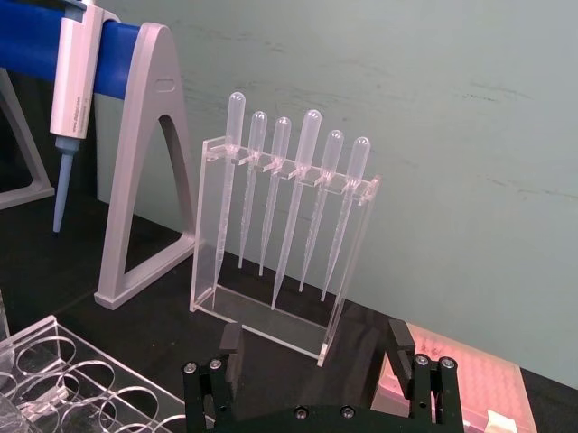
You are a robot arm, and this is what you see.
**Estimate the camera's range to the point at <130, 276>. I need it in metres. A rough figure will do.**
0.41 metres from the camera.

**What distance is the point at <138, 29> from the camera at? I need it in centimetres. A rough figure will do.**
33 centimetres, roughly.

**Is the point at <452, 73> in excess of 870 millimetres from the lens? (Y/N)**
N.

